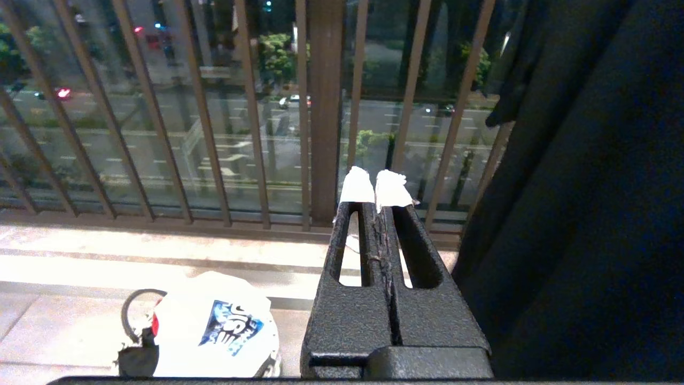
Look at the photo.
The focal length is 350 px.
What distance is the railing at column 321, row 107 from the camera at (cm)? 86.5 centimeters.
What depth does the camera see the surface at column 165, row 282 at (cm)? 121.8 centimeters.
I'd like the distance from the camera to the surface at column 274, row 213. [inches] 45.1 inches.
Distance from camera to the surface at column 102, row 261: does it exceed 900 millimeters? Yes.
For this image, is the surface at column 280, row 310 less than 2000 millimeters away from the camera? Yes.
